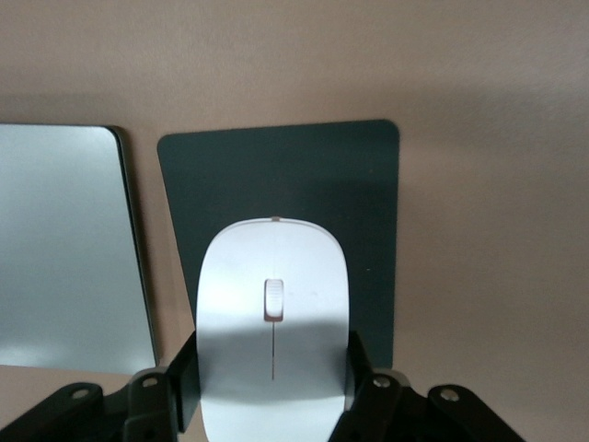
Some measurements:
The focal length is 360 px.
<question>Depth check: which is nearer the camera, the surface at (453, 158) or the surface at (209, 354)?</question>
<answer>surface at (209, 354)</answer>
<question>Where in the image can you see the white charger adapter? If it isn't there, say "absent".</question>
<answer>absent</answer>
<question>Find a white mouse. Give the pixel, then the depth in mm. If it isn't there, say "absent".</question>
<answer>(272, 323), 128 mm</answer>
